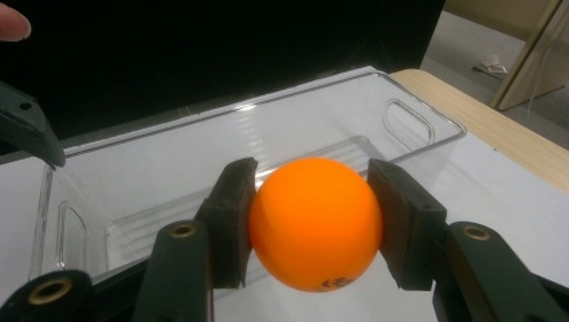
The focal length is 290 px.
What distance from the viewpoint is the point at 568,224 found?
22.8 cm

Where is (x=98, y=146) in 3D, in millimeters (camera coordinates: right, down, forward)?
(-120, -9, 188)

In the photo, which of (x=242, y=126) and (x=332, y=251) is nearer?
(x=332, y=251)

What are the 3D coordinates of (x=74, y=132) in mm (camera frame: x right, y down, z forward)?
(-839, -115, 1160)

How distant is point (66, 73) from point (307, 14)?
35.46 inches

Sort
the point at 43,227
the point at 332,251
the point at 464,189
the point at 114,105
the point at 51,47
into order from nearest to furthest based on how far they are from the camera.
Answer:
the point at 332,251, the point at 43,227, the point at 464,189, the point at 51,47, the point at 114,105

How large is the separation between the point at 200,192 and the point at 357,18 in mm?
1257

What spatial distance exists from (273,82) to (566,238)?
1.216m

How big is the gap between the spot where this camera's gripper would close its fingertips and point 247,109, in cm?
12.3

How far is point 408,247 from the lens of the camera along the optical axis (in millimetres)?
68

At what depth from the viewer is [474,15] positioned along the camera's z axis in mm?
1460

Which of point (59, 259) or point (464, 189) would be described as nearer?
point (59, 259)

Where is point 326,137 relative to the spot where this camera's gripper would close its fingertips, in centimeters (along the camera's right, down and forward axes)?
(3.3, -2.9, 17.4)

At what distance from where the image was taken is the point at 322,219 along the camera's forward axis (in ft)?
0.211

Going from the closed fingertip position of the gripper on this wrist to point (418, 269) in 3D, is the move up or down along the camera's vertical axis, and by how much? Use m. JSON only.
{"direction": "down", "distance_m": 0.019}

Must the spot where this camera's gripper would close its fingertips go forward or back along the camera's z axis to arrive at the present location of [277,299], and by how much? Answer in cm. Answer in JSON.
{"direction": "forward", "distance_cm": 7.6}

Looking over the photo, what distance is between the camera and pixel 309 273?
2.65 inches

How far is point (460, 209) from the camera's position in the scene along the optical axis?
23.8 centimetres

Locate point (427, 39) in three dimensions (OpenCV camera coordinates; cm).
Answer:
(58.2, -49.2, 117.6)

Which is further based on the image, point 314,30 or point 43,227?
point 314,30

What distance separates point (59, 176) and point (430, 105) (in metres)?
0.261

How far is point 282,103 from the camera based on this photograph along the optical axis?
0.766ft

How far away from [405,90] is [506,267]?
0.699ft

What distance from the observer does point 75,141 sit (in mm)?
1217

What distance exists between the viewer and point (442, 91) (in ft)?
1.340

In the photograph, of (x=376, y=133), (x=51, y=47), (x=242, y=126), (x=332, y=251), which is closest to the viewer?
(x=332, y=251)

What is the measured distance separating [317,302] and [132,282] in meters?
0.152
